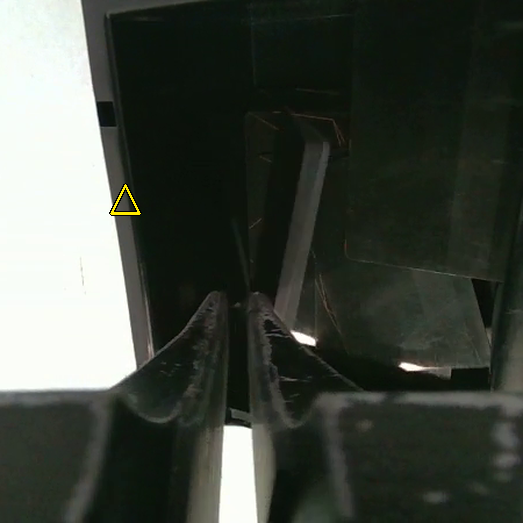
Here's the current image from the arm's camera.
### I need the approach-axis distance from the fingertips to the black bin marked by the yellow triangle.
0.025 m

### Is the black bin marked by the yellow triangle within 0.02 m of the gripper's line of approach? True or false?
False

